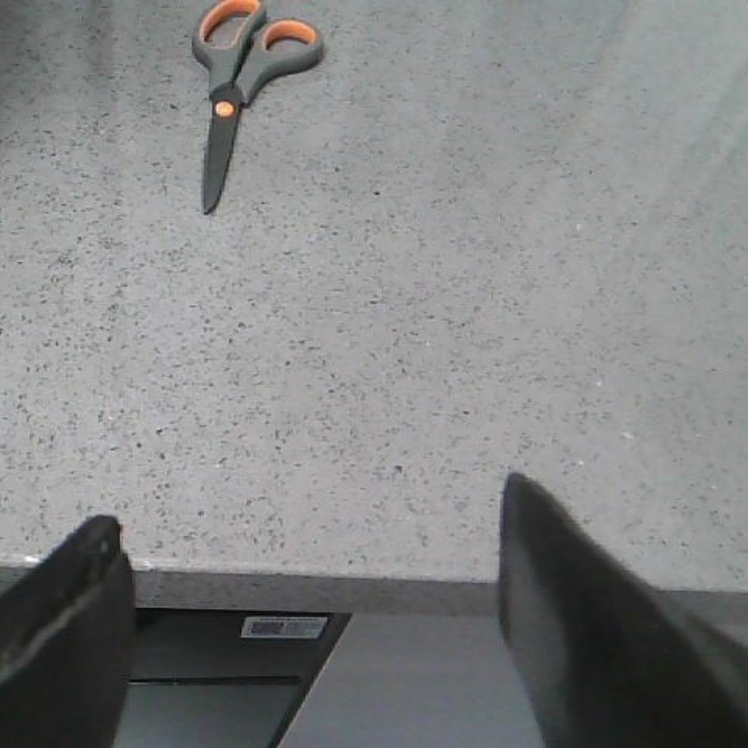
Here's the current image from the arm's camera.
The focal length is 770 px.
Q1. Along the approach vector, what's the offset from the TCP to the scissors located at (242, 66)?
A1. about 398 mm

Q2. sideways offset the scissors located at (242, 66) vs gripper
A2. left by 44 mm

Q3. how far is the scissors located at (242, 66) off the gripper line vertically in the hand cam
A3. up by 71 mm

